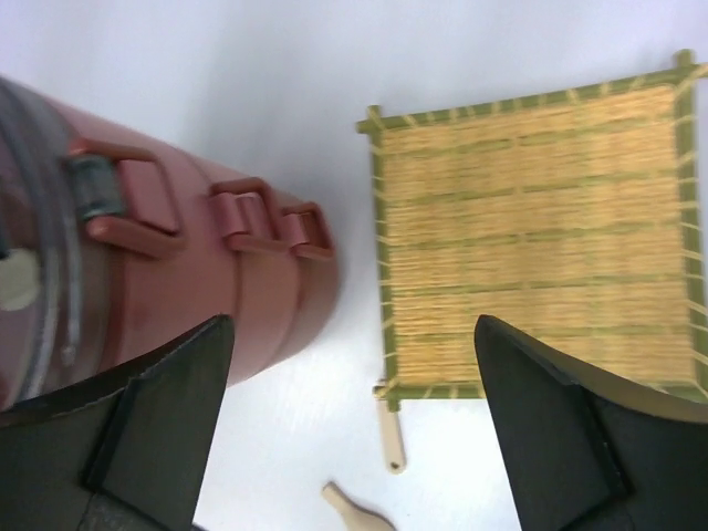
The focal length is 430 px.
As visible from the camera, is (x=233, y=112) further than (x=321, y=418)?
Yes

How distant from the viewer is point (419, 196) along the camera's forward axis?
0.33 meters

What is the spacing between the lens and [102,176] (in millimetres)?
148

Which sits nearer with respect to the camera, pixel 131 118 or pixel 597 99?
pixel 597 99

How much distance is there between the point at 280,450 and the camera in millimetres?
365

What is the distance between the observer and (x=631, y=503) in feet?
0.22

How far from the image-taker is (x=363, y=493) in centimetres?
34.4

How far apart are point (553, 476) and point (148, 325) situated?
13.9cm

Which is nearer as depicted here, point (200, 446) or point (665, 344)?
point (200, 446)

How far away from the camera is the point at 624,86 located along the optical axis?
0.927 ft

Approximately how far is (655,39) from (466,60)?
4.85 inches

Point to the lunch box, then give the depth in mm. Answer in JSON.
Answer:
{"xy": [188, 288], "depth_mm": 177}

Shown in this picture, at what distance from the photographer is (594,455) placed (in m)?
0.08

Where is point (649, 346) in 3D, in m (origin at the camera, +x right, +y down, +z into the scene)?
(0.192, 0.050, 0.283)

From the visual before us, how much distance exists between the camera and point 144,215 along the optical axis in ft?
0.51

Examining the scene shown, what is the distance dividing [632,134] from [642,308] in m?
0.12

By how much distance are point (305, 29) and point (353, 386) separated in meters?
0.30

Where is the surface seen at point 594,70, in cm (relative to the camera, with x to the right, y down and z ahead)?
(16.4, -13.9, 29.7)
